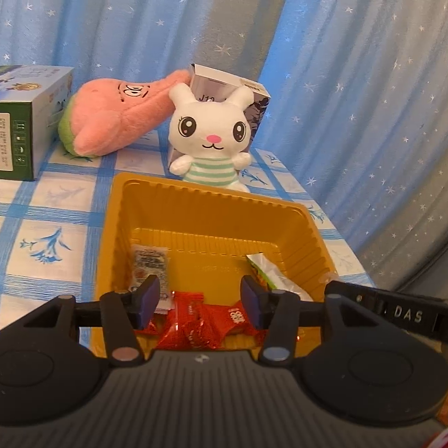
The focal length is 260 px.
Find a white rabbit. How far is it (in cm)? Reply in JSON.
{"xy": [211, 132], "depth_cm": 34.0}
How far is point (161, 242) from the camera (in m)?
0.320
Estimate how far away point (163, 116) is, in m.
0.398
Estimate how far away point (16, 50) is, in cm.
44.3
